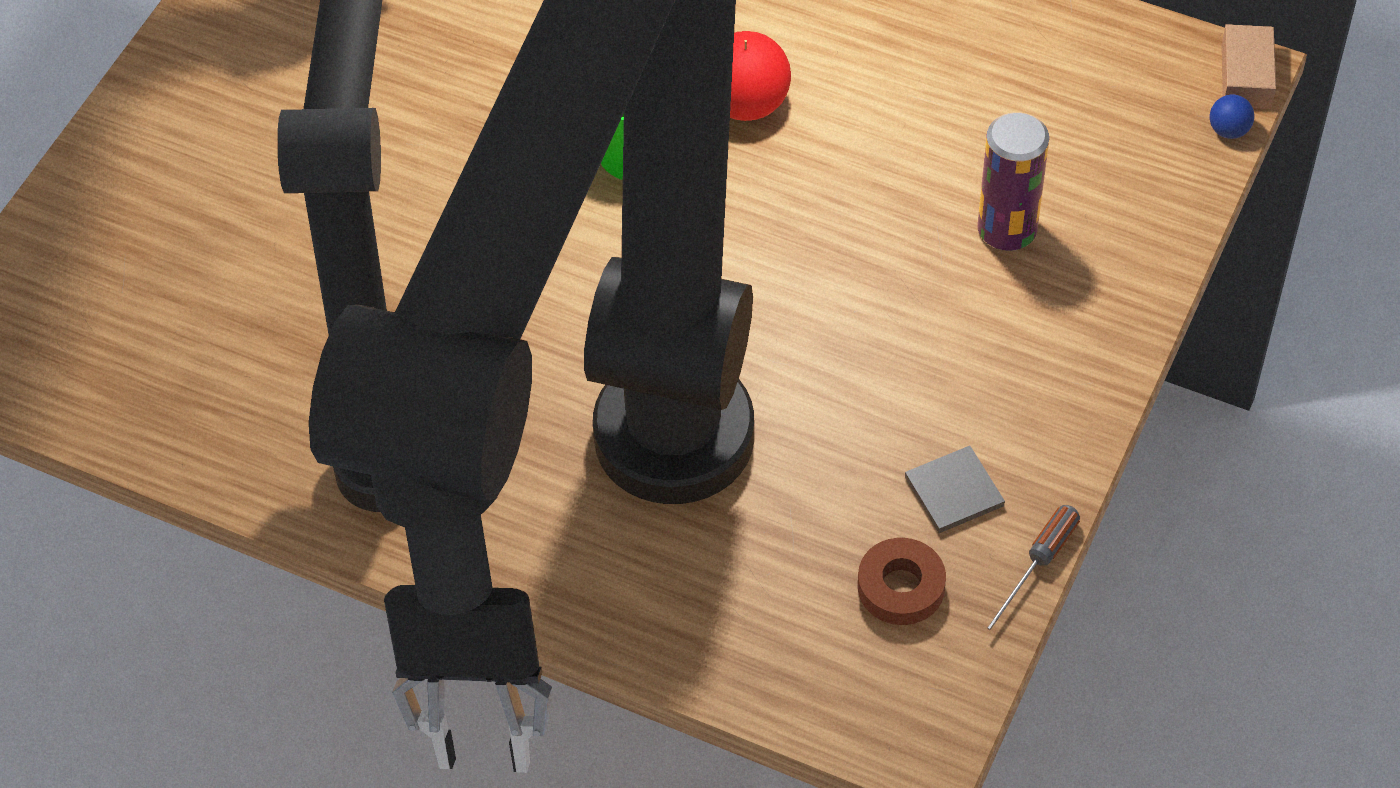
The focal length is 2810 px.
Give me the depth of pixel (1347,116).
11.8 ft
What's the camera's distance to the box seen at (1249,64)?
8.4 ft
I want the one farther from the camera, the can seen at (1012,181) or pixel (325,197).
the can seen at (1012,181)
